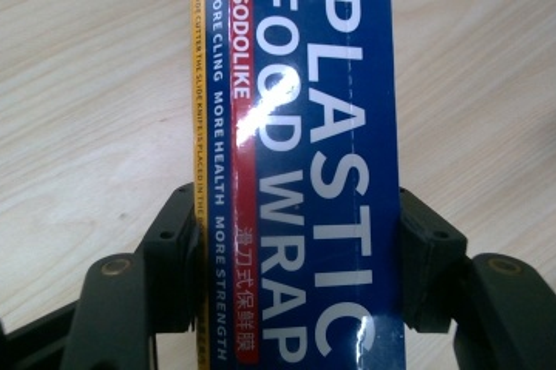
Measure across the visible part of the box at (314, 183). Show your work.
Actual span: about 5.2 cm
Edges: (194, 186), (398, 182)
Span in the image = sqrt((398 - 194)^2 + (186 - 182)^2) = 204 px
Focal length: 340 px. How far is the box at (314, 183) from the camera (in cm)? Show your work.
Depth = focal length * actual span / span in the image = 340 * 5.2 / 204 = 8.7 cm
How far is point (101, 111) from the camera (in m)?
0.163
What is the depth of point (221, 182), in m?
0.081
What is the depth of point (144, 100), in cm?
16.6
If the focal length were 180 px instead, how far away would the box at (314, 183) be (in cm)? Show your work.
Depth = focal length * actual span / span in the image = 180 * 5.2 / 204 = 4.6 cm
